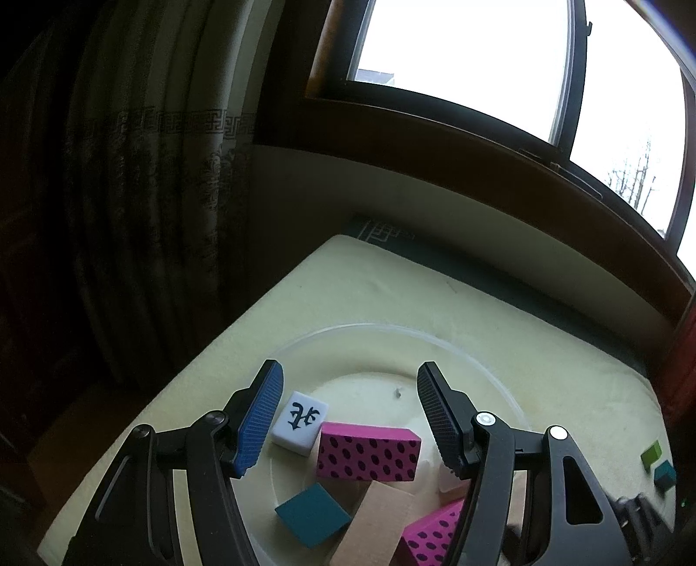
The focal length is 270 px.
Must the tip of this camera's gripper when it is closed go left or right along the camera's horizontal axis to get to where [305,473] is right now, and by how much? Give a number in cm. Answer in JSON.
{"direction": "left", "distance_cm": 2.7}

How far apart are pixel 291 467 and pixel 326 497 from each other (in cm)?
4.4

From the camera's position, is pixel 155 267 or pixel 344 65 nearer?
pixel 344 65

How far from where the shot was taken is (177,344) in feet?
2.11

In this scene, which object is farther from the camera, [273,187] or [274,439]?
[273,187]

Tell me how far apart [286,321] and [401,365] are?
0.12m

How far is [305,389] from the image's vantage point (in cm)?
19.8

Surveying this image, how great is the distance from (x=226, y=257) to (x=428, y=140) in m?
0.49

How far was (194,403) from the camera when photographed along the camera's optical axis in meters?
0.16

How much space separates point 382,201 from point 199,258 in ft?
1.29

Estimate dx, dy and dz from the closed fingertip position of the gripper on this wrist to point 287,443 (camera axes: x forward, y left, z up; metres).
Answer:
(0.016, 0.037, -0.058)

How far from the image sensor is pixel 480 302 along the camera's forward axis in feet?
1.16

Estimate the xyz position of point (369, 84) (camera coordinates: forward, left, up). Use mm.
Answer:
(427, -45, 433)

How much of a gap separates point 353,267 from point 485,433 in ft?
0.99

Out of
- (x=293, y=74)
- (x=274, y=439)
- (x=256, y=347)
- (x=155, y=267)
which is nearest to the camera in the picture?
(x=274, y=439)

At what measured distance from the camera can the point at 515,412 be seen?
0.20 metres

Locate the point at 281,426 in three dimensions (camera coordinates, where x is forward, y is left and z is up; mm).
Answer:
(151, 42, -83)

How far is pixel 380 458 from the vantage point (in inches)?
5.13

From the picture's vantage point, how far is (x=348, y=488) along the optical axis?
140 mm

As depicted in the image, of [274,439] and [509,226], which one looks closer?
[274,439]

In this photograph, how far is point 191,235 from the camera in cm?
48.5

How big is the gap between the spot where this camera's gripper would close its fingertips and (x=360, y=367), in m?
0.10

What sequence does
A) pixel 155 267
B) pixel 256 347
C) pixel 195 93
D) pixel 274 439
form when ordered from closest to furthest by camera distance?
pixel 274 439 < pixel 256 347 < pixel 195 93 < pixel 155 267

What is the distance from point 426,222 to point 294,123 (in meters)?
0.32

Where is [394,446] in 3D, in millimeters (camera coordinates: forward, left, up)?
(133, -27, -85)

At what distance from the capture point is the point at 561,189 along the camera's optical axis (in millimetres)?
327

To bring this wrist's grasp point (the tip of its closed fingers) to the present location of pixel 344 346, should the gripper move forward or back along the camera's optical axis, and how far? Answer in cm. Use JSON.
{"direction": "forward", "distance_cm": 9.3}
